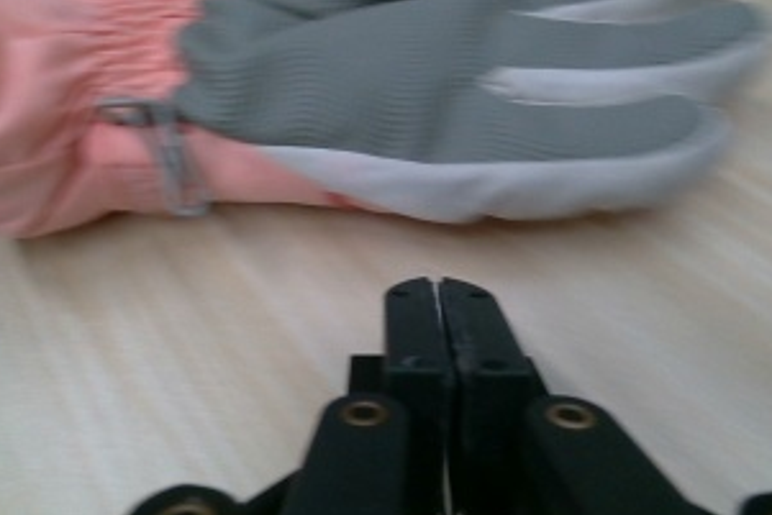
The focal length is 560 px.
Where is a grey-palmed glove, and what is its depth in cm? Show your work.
Pixel: (468, 96)
Edges: (175, 98), (721, 98)
Size in pixels = 721 - 175 = 546 px
Physical size ≈ 13.0 cm
Depth = focal length × physical size / size in pixels = 560 × 13.0 / 546 = 13.3 cm
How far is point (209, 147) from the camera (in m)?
0.13
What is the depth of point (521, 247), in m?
0.14
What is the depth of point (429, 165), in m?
0.13
